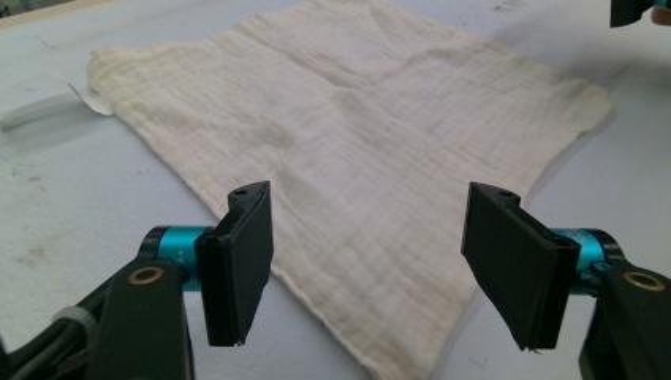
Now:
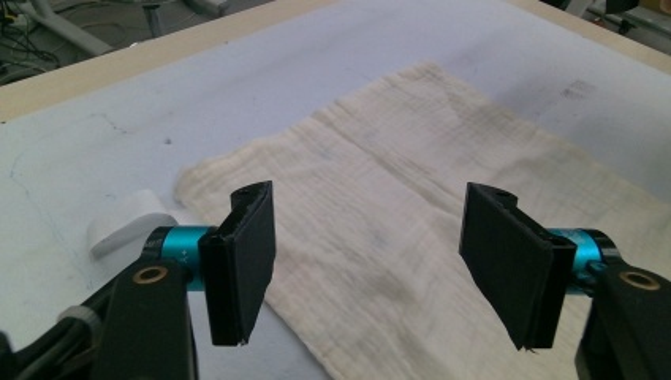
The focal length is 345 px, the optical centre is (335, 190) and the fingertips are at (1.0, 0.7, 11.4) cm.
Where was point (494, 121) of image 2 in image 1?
[414, 26]
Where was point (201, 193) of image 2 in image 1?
[107, 75]
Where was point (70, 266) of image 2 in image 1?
out of view
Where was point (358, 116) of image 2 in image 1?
[277, 27]
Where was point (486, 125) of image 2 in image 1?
[405, 30]
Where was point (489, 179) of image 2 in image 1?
[398, 66]
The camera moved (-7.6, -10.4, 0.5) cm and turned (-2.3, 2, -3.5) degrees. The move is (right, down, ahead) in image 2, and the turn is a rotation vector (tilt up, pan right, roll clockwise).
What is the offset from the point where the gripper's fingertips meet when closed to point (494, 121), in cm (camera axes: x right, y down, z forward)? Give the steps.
Match in image 1: (414, 26)
Lens distortion: small
With the camera's turn undone = (414, 26) rotated by (2.3, -2, 3.5) degrees = (413, 15)
Parallax in y = 15 - 121 = -106 px
Pixels from centre = 15 - 190 = -175 px
Depth = (focal length * move down - pixels from centre * move ahead) / parallax = (345 * (-10.4) - (-175) * 0.5) / (-106) = (-3588 - (-87.5)) / (-106) = -3500.5 / (-106) = 33.0 cm
Right of the camera = (x - centre x) * depth / focal length = (494 - 335) * 33.0 / 345 = 15.2 cm
Down from the camera = (y - centre y) * depth / focal length = (121 - 190) * 33.0 / 345 = -6.6 cm
Offset = (right, down, depth) - fingertips = (15.2, -6.6, 33.0) - (1.0, 0.7, 11.4) = (14.2, -7.3, 21.6) cm
Is that point where the fingertips would close? no
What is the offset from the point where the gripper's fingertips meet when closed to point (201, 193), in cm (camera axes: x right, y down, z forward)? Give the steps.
Match in image 1: (107, 75)
Lens distortion: small
With the camera's turn undone = (107, 75) rotated by (2.3, -2, 3.5) degrees = (94, 42)
Parallax in y = 42 - 193 = -151 px
Pixels from centre = 42 - 190 = -148 px
Depth = (focal length * move down - pixels from centre * move ahead) / parallax = (345 * (-10.4) - (-148) * 0.5) / (-151) = (-3588 - (-74)) / (-151) = -3514 / (-151) = 23.3 cm
Right of the camera = (x - centre x) * depth / focal length = (201 - 335) * 23.3 / 345 = -9.0 cm
Down from the camera = (y - centre y) * depth / focal length = (193 - 190) * 23.3 / 345 = 0.2 cm
Offset = (right, down, depth) - fingertips = (-9.0, 0.2, 23.3) - (1.0, 0.7, 11.4) = (-10.0, -0.5, 11.9) cm
Is that point where the fingertips would close? no
